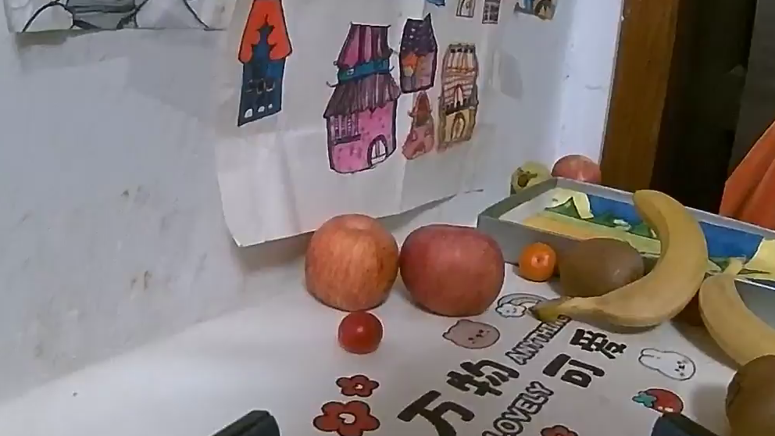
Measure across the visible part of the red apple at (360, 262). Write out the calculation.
Actual span ≈ 5.9 cm
Opposite edges: (305, 262), (397, 262)
Span in pixels = 397 - 305 = 92 px
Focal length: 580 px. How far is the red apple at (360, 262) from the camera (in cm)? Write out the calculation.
Depth = focal length · actual span / span in pixels = 580 · 5.9 / 92 = 37.2 cm
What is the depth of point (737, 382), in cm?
28.0
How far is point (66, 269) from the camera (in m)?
0.24
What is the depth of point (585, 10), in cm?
73.2
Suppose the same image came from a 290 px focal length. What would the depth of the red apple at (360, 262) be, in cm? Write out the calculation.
Depth = focal length · actual span / span in pixels = 290 · 5.9 / 92 = 18.6 cm
